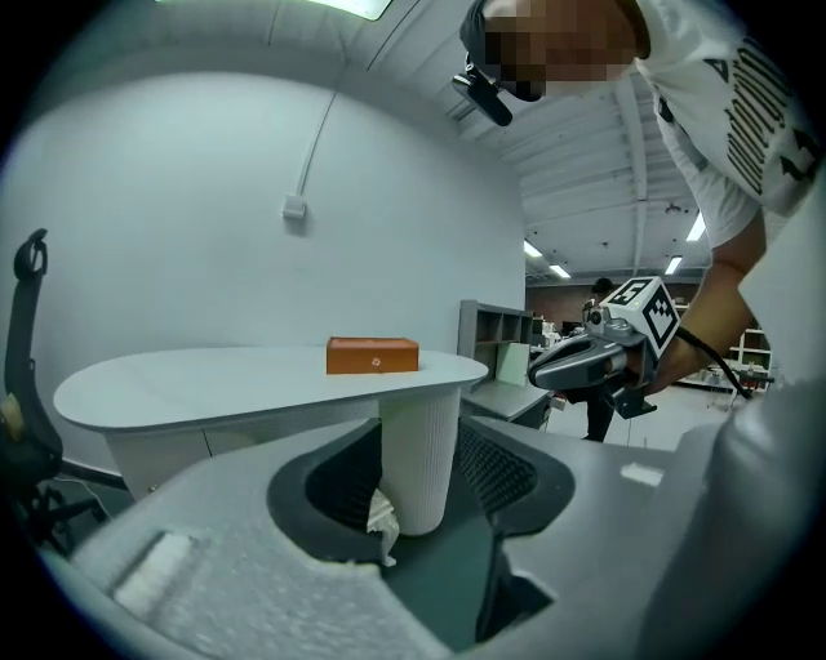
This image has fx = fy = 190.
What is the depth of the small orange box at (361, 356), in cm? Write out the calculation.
True span ~ 23.4 cm
Edges: (327, 356), (417, 356)
Span in pixels = 417 - 327 = 90 px
Depth = focal length * true span / span in pixels = 190 * 23.4 / 90 = 49.4 cm
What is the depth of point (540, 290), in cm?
537.0
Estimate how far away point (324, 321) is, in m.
0.789
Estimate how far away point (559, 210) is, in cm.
214.5
